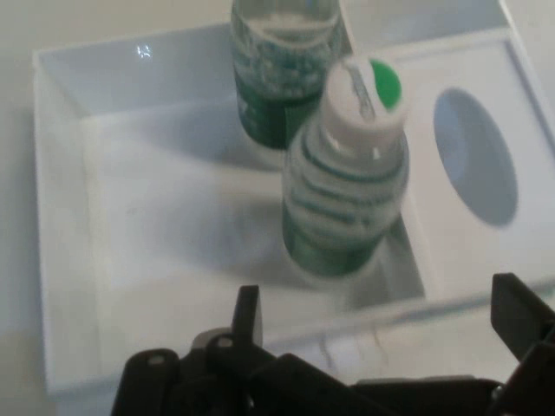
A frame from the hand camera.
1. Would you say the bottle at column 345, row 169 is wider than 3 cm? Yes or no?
yes
